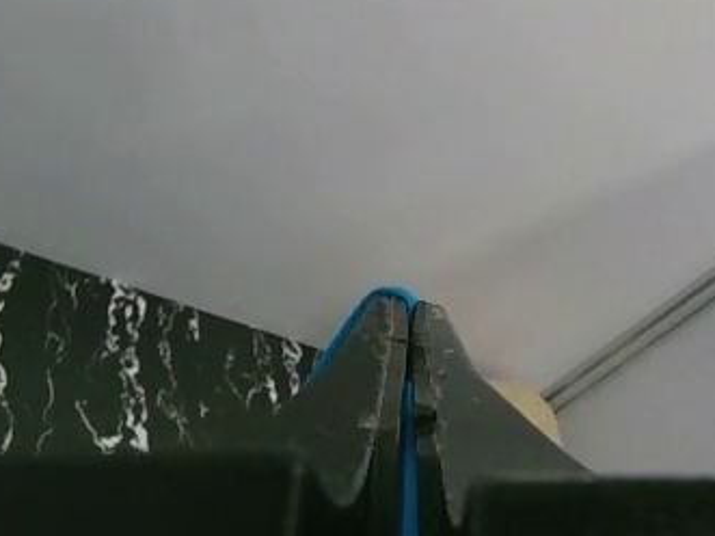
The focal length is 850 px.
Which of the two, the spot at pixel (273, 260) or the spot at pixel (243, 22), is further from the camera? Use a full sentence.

In terms of distance to the camera, between the spot at pixel (273, 260) and the spot at pixel (243, 22) the larger belongs to the spot at pixel (273, 260).

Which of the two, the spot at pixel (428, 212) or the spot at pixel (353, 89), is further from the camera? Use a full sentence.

In terms of distance to the camera, between the spot at pixel (428, 212) and the spot at pixel (353, 89) the larger belongs to the spot at pixel (428, 212).

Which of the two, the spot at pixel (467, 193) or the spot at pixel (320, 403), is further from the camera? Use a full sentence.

In terms of distance to the camera, between the spot at pixel (467, 193) and the spot at pixel (320, 403) the larger belongs to the spot at pixel (467, 193).

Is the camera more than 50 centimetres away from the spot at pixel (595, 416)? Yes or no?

Yes

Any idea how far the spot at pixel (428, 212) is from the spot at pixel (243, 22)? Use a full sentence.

The spot at pixel (428, 212) and the spot at pixel (243, 22) sit about 31.1 centimetres from each other.

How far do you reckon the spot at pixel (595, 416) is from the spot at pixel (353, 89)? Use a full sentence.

The distance of the spot at pixel (595, 416) from the spot at pixel (353, 89) is about 65.3 centimetres.

